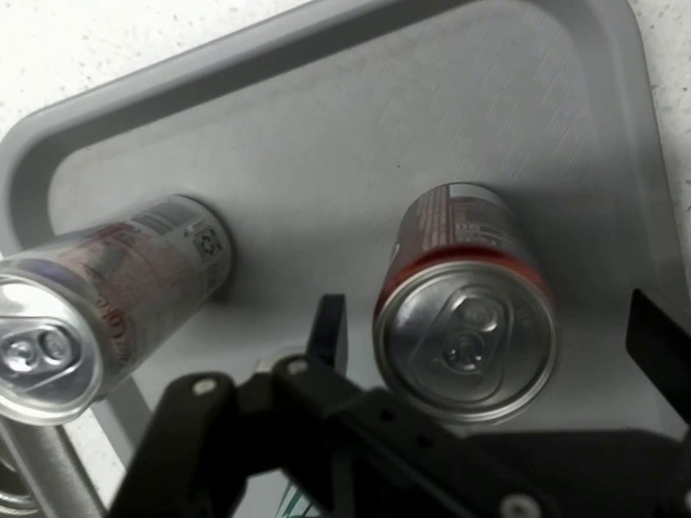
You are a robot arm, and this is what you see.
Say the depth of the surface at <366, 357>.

roughly 10.7 inches

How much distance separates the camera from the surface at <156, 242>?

roughly 8.4 inches

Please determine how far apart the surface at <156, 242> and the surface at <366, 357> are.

roughly 4.7 inches

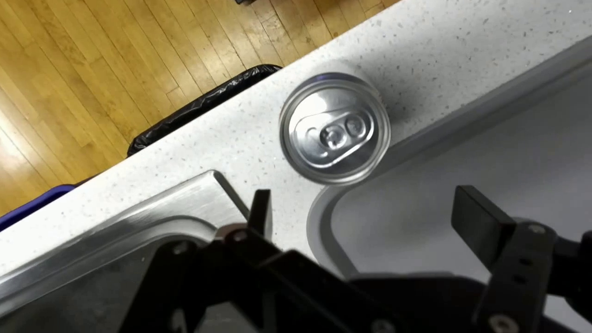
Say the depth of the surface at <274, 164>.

roughly 11.0 inches

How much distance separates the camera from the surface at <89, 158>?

roughly 47.5 inches

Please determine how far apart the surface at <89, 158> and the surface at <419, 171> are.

roughly 49.6 inches

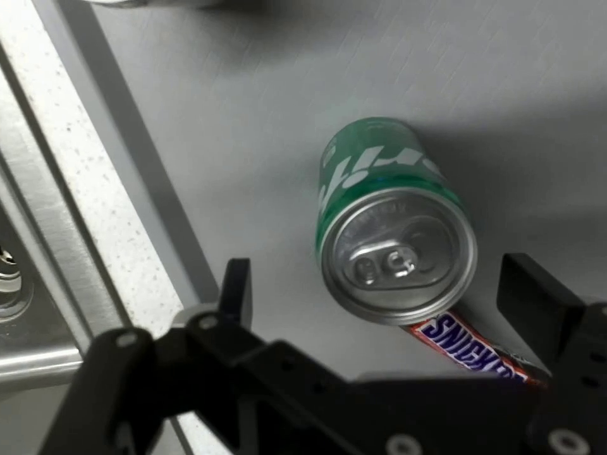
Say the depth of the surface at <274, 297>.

roughly 11.3 inches

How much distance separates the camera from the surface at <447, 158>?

roughly 9.7 inches

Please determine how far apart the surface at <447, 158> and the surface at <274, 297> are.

roughly 5.1 inches

